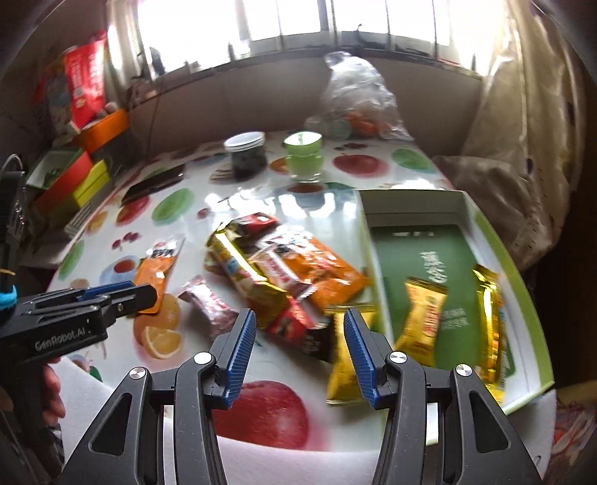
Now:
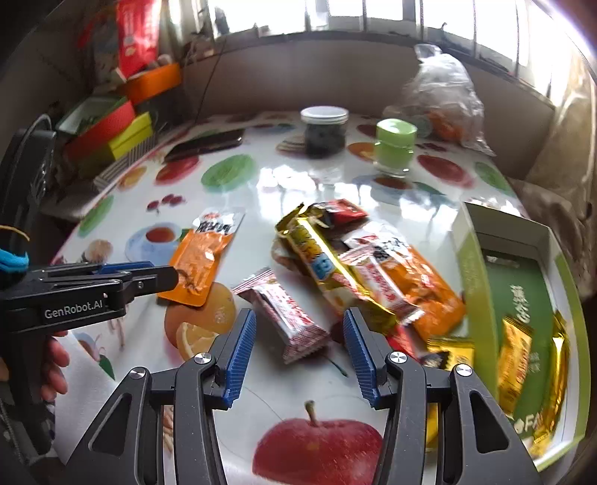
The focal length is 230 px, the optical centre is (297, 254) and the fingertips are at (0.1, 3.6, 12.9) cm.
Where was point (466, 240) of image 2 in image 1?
[361, 222]
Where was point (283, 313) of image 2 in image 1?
[206, 303]
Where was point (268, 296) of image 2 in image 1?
[196, 294]
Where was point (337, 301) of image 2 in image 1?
[243, 289]
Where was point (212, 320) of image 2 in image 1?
[165, 320]
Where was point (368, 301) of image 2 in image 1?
[263, 285]
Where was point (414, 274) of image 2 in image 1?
[311, 259]
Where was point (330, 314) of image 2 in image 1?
[243, 301]
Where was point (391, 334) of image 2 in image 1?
[287, 307]
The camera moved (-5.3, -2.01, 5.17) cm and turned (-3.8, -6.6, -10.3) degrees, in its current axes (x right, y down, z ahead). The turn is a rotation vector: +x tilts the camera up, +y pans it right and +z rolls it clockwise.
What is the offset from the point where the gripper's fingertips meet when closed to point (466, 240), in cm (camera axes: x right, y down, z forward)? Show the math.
Match in image 1: (361, 222)
Lens distortion: too large to triangulate
Depth ≈ 16.0 cm
Right of the camera ≈ 14.6 cm
Down from the camera ≈ -1.2 cm
From the fingertips = (right, down, depth) - fingertips = (14.6, -1.2, 16.0) - (0.1, 3.6, 12.9) = (14.5, -4.8, 3.1) cm
Would closing now pinch that exact spot? no
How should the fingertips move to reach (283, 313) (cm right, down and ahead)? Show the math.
Match in image 1: (206, 303)
Lens distortion: too large to triangulate
Depth ≈ 14.1 cm
Right of the camera = (x - centre x) · depth / focal length = (283 - 297) · 14.1 / 230 = -0.9 cm
Down from the camera = (y - centre y) · depth / focal length = (313 - 254) · 14.1 / 230 = 3.6 cm
From the fingertips = (right, down, depth) - fingertips = (-0.9, 3.6, 14.1) - (0.1, 3.6, 12.9) = (-1.0, 0.0, 1.2) cm
Would closing now pinch that exact spot? maybe
